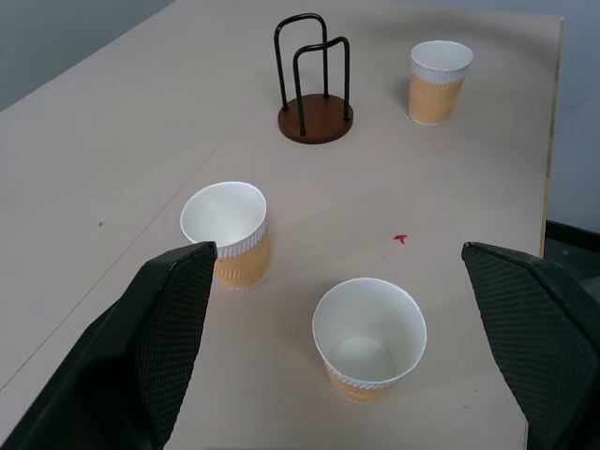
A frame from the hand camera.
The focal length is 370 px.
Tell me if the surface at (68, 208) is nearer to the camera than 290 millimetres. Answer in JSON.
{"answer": false}
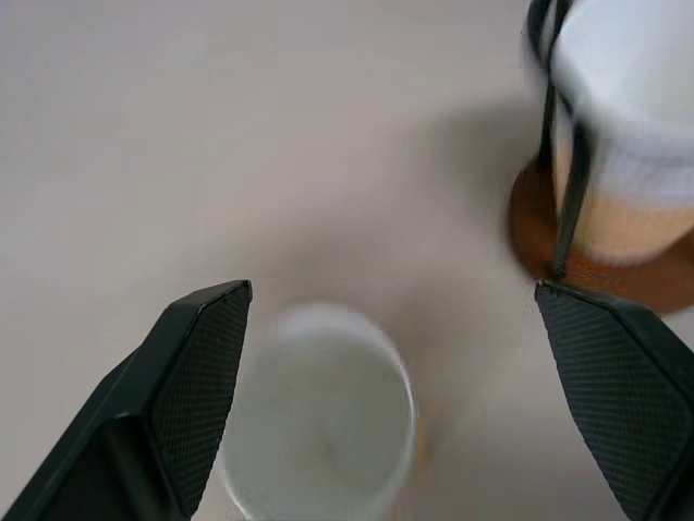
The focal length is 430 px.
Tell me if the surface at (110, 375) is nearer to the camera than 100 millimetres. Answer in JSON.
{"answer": true}
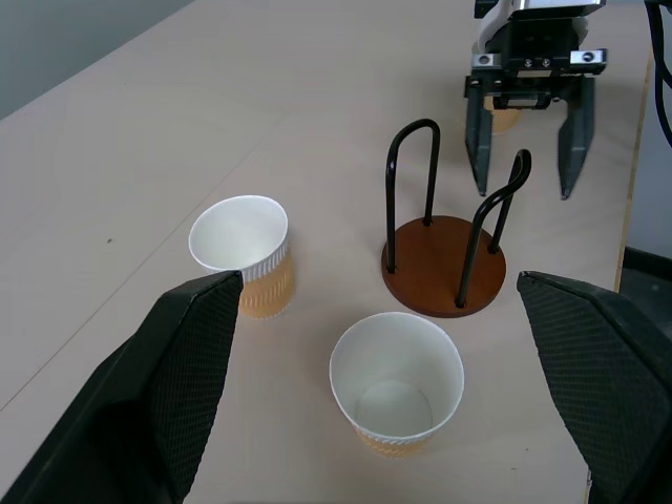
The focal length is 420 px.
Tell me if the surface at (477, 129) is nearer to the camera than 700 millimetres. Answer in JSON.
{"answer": true}
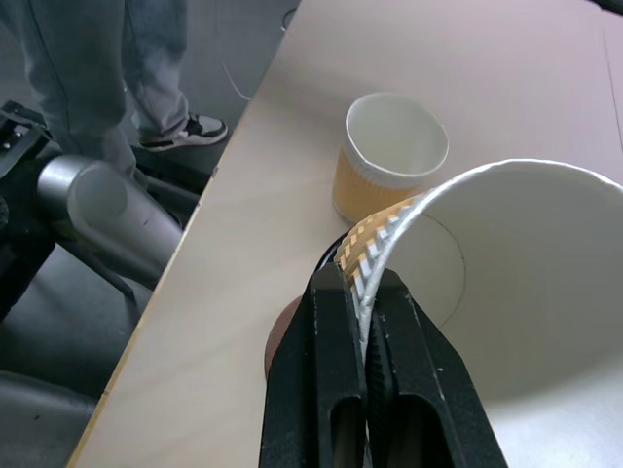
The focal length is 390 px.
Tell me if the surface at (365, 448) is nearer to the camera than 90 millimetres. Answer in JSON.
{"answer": true}
